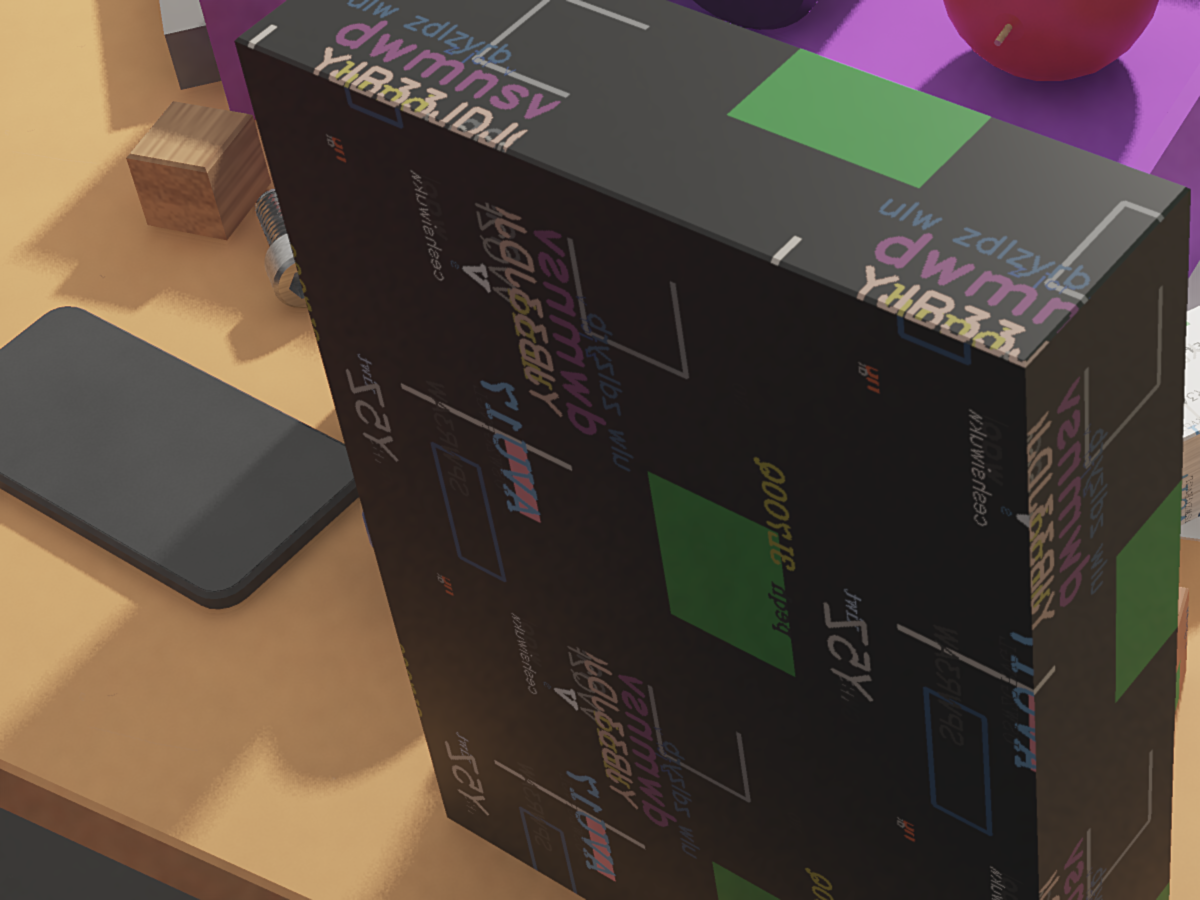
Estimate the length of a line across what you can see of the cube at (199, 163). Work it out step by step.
Real size ≈ 4.7 cm
Endpoints: (186, 232), (210, 108)
Size in pixels = √((210 - 186)² + (232 - 108)²) = 126 px
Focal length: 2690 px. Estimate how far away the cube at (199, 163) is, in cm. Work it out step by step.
Distance = focal length × real size / size in pixels = 2690 × 4.7 / 126 = 100.3 cm
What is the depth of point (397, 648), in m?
0.850
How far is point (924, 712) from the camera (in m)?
0.590
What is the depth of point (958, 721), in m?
0.584
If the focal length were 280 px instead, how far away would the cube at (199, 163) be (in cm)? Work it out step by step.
Distance = focal length × real size / size in pixels = 280 × 4.7 / 126 = 10.4 cm
